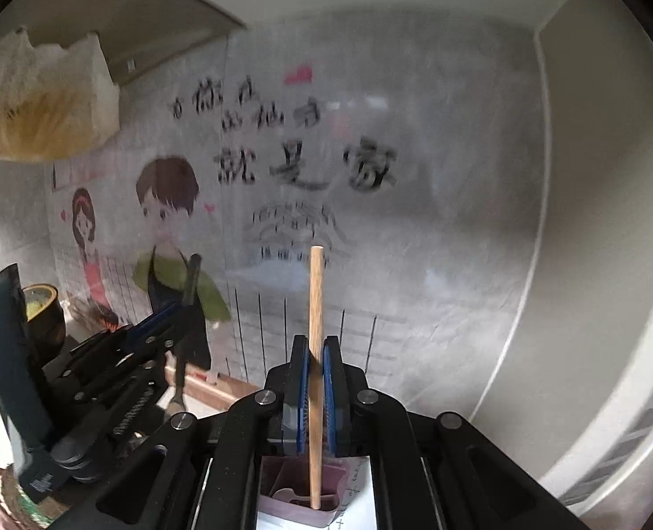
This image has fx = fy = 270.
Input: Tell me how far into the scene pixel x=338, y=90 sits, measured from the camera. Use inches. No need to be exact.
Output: 10 in
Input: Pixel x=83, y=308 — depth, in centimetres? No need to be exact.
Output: 65 cm
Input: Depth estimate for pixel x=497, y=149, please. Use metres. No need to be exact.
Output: 0.23 m
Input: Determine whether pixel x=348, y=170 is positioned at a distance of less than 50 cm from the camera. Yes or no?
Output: yes
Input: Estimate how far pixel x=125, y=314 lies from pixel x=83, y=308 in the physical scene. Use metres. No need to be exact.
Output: 0.36 m
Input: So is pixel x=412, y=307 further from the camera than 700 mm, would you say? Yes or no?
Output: no
